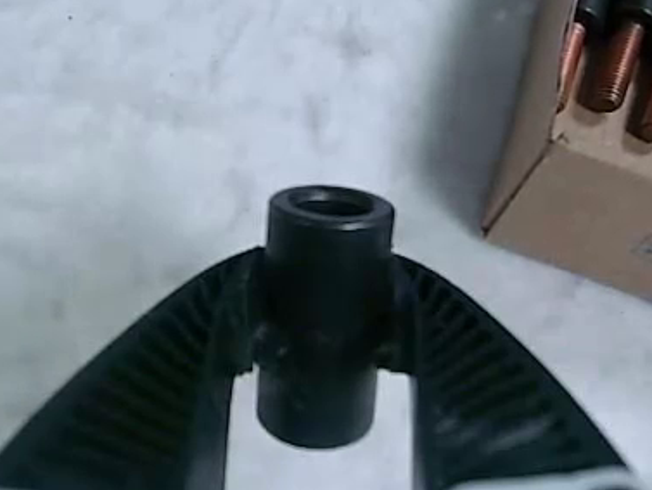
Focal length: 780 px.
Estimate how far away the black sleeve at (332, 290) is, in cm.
13.1
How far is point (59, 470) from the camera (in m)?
0.083
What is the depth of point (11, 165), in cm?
20.5
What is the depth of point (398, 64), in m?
0.239
